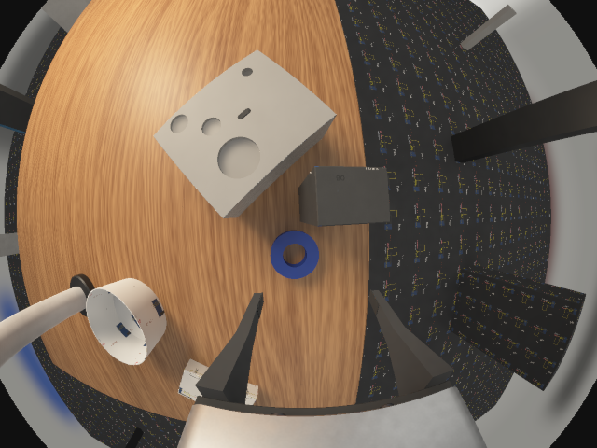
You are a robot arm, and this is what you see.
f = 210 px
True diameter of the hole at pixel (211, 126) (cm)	2.3
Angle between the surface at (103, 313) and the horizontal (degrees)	86
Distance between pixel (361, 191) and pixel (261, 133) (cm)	12.1
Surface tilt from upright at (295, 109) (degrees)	90
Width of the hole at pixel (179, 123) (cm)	2.4
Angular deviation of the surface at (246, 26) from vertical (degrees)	90
